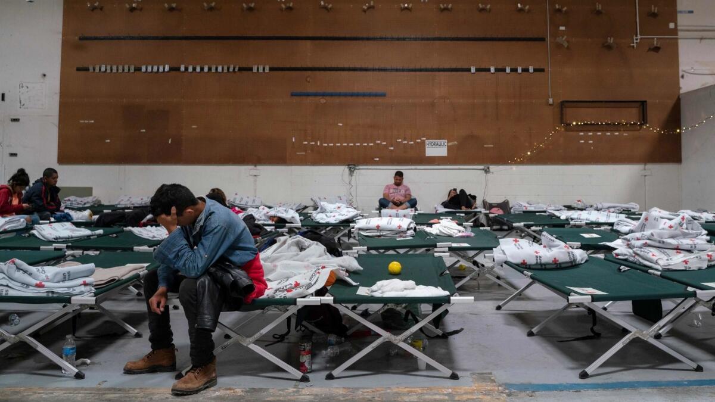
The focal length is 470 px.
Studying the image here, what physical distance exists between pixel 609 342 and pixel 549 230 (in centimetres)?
193

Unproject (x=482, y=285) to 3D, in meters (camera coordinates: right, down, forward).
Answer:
(1.20, 0.81, 4.49)

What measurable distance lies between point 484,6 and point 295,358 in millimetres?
7837

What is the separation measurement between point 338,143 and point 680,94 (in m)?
6.22

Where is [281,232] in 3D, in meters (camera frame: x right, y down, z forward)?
(-0.84, 0.35, 5.20)

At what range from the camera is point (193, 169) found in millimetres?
8445

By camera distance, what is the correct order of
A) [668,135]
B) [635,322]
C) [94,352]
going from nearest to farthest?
[94,352]
[635,322]
[668,135]

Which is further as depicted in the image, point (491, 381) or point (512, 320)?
point (512, 320)

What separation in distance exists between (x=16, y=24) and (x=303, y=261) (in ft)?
29.4

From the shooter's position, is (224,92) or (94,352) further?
(224,92)

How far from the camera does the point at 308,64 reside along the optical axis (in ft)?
27.9

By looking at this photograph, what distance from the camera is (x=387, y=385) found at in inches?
90.2

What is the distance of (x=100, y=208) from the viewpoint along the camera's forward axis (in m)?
7.29

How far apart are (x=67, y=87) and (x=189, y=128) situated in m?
2.35

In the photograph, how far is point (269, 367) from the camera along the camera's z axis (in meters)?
2.53

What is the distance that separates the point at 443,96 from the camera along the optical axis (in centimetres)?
848

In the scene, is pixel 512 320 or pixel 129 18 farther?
pixel 129 18

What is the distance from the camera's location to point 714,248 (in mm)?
3094

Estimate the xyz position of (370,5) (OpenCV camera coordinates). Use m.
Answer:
(0.24, -3.56, 8.53)

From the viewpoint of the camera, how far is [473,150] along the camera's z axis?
846 cm

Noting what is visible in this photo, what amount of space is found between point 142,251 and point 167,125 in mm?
5285

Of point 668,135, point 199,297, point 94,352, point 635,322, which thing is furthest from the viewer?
point 668,135

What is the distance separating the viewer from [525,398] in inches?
84.1
